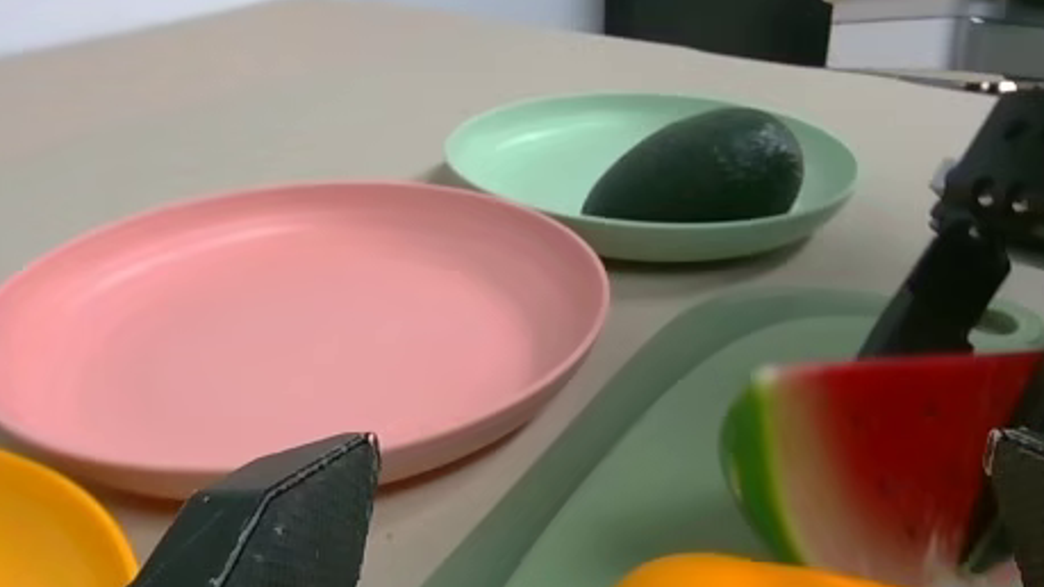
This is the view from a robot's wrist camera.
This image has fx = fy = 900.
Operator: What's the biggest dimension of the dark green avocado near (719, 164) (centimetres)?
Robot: about 8 centimetres
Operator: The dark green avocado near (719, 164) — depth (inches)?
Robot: about 14 inches
